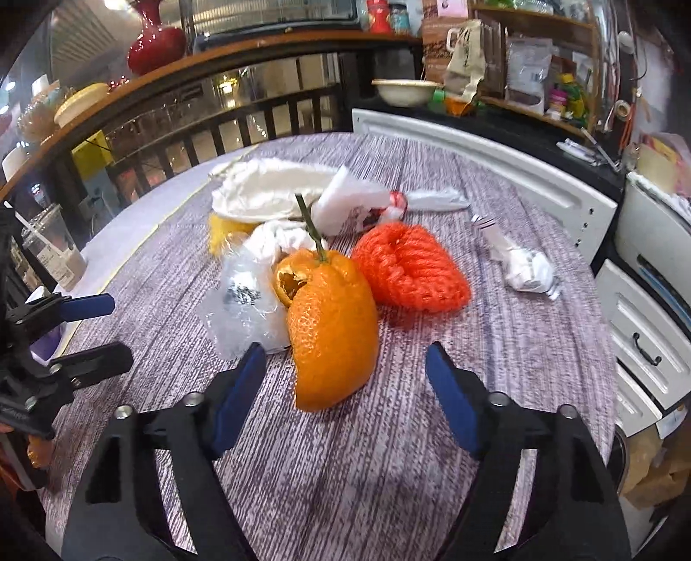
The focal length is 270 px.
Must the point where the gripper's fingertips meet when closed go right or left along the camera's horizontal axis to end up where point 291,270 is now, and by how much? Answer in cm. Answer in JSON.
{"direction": "left", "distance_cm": 3.0}

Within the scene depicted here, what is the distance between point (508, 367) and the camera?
13.9 cm

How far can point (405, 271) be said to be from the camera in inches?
6.05

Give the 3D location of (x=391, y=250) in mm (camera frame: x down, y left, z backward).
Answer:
(-18, -27, -158)

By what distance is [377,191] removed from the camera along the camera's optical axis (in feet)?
0.646

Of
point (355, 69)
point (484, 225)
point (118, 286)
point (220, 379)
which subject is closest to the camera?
point (220, 379)

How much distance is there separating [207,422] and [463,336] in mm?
154

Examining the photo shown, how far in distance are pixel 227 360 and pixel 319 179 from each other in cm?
14.8

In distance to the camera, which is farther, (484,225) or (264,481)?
(484,225)

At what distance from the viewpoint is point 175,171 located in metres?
1.033

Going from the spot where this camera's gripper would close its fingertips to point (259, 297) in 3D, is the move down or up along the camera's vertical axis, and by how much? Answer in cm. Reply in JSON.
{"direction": "up", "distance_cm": 2.7}

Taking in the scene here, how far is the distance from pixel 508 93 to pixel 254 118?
1141 millimetres

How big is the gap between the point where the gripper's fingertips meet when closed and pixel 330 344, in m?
0.020

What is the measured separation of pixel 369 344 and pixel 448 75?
2.322ft

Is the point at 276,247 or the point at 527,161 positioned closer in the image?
the point at 276,247

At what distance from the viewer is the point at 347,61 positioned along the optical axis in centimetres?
103.1

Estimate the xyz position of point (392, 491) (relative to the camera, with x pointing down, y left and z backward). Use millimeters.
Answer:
(107, -23, -101)

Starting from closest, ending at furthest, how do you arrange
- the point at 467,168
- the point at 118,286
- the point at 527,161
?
the point at 118,286 → the point at 467,168 → the point at 527,161

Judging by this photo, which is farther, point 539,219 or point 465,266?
point 539,219

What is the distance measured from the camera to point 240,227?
0.747 ft

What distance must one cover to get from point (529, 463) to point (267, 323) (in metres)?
0.170

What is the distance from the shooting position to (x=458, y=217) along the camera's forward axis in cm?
25.6

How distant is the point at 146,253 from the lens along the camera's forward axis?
27.4cm

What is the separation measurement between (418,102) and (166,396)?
77.5cm

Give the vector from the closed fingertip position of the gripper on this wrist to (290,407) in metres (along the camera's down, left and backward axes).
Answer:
(0.038, 0.034, -0.010)

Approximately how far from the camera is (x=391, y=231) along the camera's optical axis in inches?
6.63

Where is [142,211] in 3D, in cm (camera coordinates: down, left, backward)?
(-13.0, 39.0, -38.4)
